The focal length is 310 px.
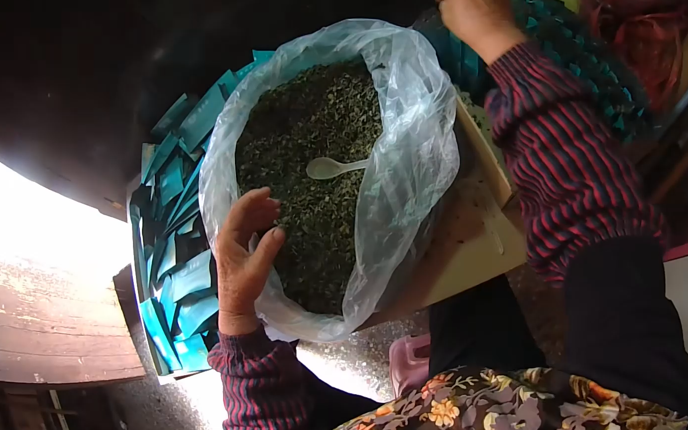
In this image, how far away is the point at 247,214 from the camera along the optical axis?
0.327m

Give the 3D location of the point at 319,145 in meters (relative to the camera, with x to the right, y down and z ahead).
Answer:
(-0.039, -0.104, 0.459)

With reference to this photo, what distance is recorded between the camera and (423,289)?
38.2 centimetres

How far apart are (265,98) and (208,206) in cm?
18.9

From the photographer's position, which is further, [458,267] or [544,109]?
[458,267]

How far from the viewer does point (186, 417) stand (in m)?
1.018

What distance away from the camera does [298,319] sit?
1.178ft

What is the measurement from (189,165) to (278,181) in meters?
0.223

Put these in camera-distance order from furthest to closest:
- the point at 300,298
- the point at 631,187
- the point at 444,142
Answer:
the point at 300,298, the point at 444,142, the point at 631,187

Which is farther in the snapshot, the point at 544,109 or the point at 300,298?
the point at 300,298

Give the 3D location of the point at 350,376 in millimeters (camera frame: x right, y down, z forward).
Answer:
(2, 521, 893)

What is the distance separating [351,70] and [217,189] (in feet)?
0.803

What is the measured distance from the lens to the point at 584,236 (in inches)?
7.10

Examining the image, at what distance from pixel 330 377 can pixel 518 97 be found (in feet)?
3.132

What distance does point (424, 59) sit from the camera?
0.290 metres

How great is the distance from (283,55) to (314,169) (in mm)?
174

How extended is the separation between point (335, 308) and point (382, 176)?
0.167 meters

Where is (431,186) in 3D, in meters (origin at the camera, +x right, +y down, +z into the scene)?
(0.100, -0.033, 0.344)

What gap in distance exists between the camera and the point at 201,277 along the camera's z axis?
0.394m

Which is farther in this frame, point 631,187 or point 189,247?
point 189,247

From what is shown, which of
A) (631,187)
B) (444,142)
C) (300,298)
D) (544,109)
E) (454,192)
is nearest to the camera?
(631,187)

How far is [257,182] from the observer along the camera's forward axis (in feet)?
1.454

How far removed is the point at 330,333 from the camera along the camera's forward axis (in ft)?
1.130
